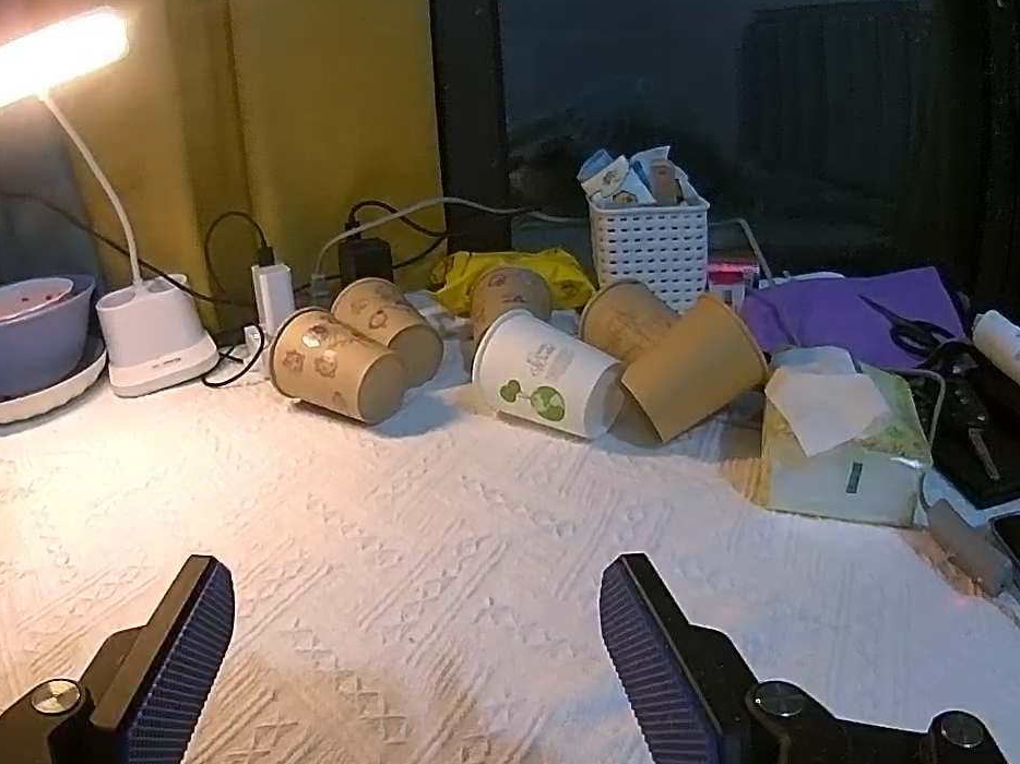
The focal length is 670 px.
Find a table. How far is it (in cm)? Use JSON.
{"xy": [426, 500], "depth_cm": 38.0}
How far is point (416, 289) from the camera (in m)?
0.657
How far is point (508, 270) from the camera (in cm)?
54.5
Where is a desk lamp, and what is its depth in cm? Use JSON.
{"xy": [147, 337], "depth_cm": 57.6}
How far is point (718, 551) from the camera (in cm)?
30.3
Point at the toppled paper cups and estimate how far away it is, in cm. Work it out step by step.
Position in the image: (541, 370)
Edge pixels: (479, 345), (616, 417)
Size in pixels = √((616 − 479)² + (417 − 345)²) = 155 px
Actual size ≈ 9.9 cm
Distance = focal length × actual size ÷ size in pixels = 670 × 9.9 ÷ 155 = 42.8 cm
